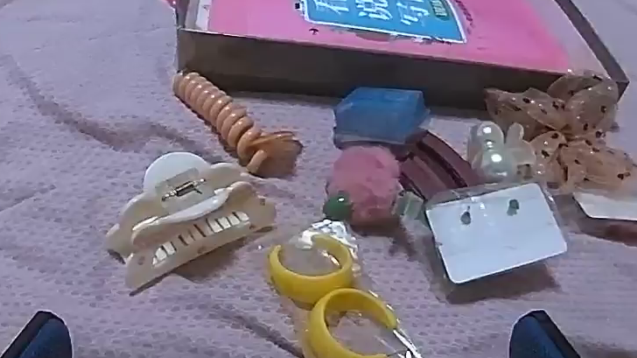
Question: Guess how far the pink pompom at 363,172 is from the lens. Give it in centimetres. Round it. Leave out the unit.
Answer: 25

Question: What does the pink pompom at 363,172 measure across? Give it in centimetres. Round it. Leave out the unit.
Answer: 3

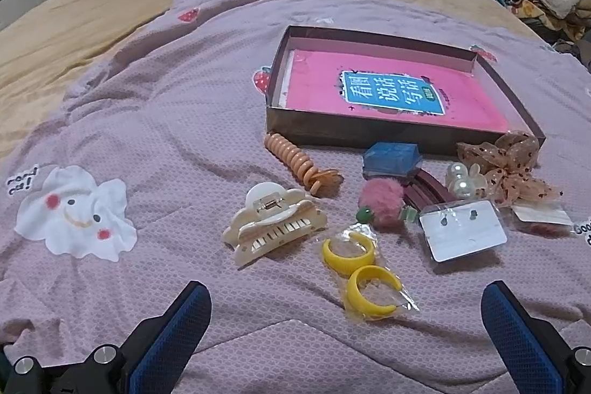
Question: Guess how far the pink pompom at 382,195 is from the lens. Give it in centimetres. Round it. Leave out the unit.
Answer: 25

